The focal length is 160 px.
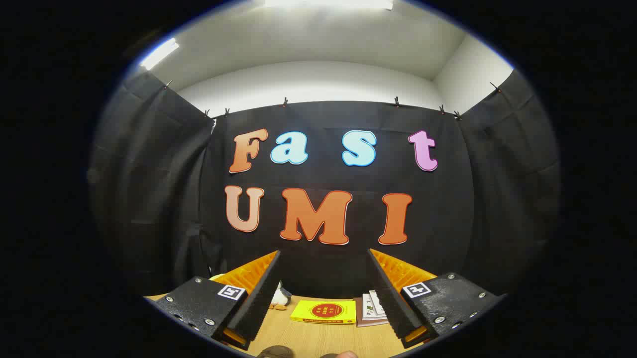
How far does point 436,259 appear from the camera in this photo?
0.675m

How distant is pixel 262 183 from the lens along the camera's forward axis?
935 mm

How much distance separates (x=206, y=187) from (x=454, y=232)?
1.698 meters

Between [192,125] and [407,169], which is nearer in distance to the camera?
[407,169]

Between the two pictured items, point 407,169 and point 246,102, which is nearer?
point 407,169

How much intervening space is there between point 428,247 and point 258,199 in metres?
1.035

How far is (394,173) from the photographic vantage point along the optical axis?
2.666 ft

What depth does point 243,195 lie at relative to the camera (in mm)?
948

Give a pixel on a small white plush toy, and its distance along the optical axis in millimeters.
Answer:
[279,297], 547 millimeters

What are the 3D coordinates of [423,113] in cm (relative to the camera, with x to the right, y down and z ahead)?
(69.0, -56.5, 85.8)

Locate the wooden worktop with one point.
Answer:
(318, 338)

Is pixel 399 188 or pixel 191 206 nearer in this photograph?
pixel 399 188

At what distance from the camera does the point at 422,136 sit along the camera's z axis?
2.706 ft

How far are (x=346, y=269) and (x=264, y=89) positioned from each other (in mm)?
1734

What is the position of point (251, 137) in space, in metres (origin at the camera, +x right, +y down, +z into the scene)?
(-0.499, -0.386, 1.021)

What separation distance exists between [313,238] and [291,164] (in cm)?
48.6

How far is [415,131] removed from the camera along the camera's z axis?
2.763ft

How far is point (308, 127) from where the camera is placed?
0.958m

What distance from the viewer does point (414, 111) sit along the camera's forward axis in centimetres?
87.1
